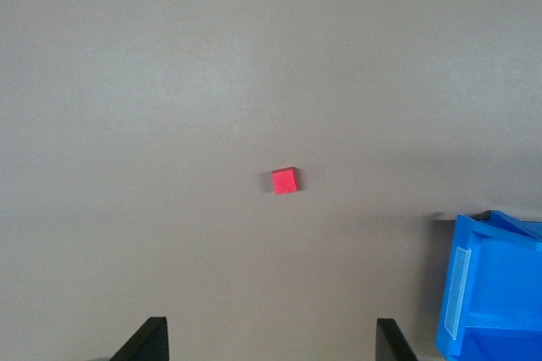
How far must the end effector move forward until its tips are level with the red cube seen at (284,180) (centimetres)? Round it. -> 40
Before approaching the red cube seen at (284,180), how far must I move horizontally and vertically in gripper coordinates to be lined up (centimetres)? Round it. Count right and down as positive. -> (-1, -7)
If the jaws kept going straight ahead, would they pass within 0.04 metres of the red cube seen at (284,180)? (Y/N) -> N
